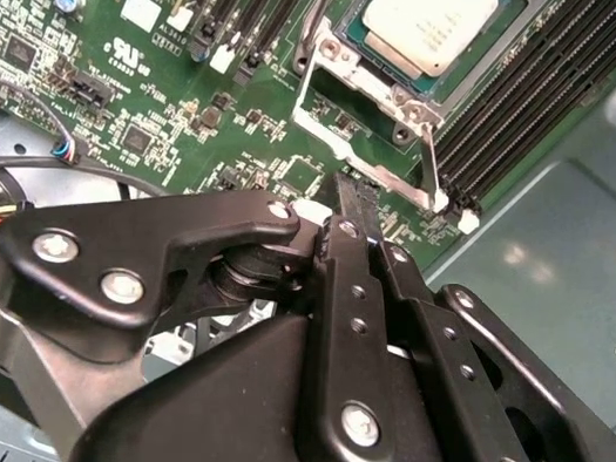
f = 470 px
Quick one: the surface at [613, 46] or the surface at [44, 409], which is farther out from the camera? the surface at [613, 46]
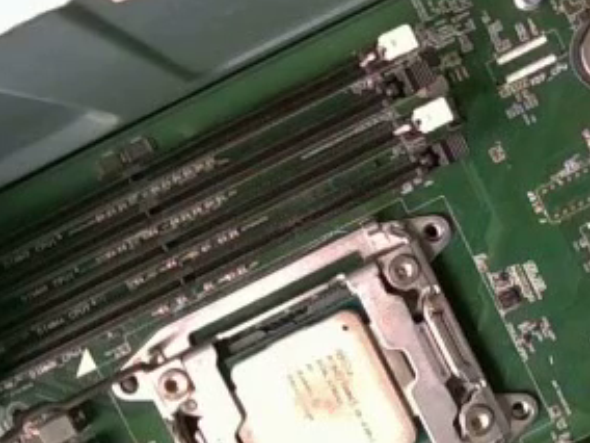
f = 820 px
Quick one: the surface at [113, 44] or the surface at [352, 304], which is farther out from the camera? the surface at [352, 304]
